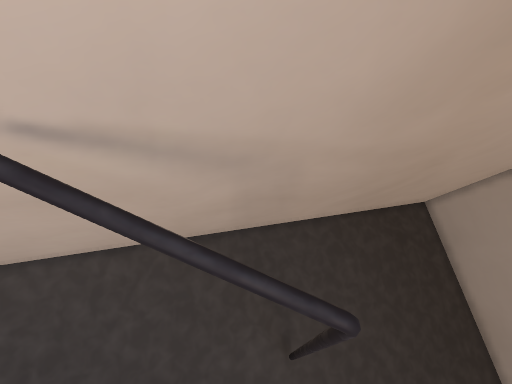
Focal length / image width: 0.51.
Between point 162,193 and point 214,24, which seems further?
point 162,193

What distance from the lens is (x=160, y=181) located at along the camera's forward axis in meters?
0.457

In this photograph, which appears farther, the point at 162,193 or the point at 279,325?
the point at 279,325

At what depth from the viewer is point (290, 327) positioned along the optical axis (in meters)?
0.939

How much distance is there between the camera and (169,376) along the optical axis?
2.580ft

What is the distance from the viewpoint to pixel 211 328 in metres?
0.864

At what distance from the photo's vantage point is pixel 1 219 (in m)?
0.466

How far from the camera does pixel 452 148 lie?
627mm

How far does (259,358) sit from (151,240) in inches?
32.66

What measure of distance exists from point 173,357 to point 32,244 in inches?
19.64

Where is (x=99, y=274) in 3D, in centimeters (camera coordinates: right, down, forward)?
(-48.4, 25.5, 82.6)

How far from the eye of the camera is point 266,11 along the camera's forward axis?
0.674 ft

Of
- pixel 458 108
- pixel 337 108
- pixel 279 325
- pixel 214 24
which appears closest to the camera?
pixel 214 24

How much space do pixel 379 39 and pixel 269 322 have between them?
0.898 meters

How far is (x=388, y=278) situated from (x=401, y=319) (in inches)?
6.29

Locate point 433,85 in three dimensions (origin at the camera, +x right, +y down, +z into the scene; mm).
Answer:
(235, -141, 354)

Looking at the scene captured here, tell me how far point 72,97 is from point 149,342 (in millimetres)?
789

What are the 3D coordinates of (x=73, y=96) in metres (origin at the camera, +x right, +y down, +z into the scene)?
(-0.167, -0.087, 0.244)

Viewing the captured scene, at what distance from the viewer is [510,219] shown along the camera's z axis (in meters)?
1.031

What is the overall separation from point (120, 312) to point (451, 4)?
972mm

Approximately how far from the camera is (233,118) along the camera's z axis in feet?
1.079

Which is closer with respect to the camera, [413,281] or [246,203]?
[246,203]

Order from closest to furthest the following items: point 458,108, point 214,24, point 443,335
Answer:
point 214,24, point 458,108, point 443,335
